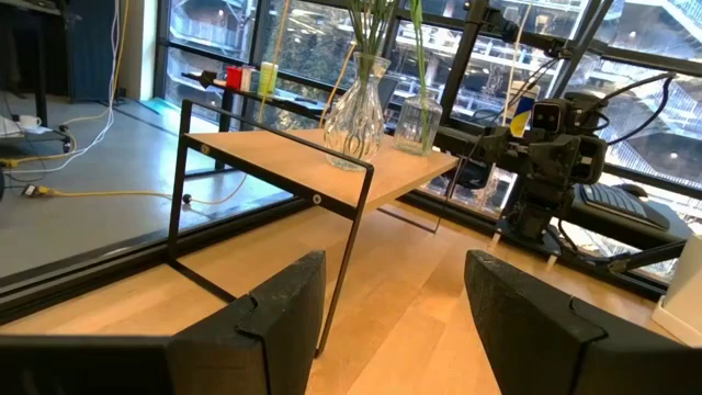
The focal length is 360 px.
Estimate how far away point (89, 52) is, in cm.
399.7
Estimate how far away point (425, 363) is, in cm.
34.8
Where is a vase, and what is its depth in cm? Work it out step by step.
Location: (354, 126)
Opposite edges: (346, 154), (378, 57)
Span in the image = √((378 - 346)² + (154 - 57)²) = 102 px
Real span ≈ 10.0 cm
Distance = focal length × real span / span in the image = 360 × 10.0 / 102 = 35.3 cm
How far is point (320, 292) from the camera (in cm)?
9.3
